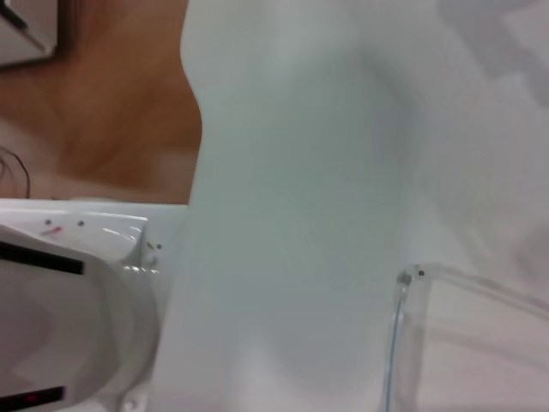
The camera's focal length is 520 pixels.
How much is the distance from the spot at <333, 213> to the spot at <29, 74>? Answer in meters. ~1.197 meters
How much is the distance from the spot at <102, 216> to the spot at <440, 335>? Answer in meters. ~0.558 meters
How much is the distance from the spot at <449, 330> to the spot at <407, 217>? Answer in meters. ~0.058 meters
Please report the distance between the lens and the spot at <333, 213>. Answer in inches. Around 10.7 inches.
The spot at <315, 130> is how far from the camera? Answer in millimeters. Looks like 283 millimeters.
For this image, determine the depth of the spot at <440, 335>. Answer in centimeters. 25.0 centimeters from the camera.
